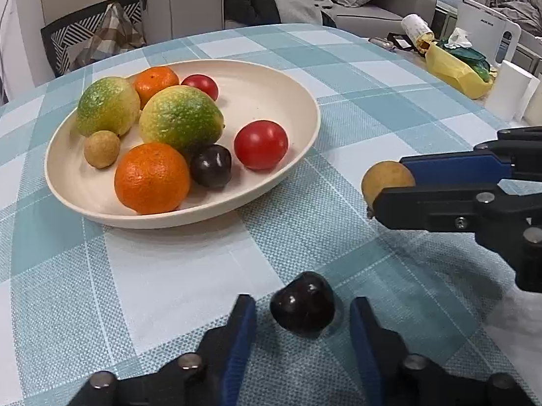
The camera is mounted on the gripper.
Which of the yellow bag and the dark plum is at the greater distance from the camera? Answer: the yellow bag
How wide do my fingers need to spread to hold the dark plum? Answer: 0.026 m
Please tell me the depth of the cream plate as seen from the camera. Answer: 0.224 m
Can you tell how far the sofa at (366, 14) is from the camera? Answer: 1.094 m
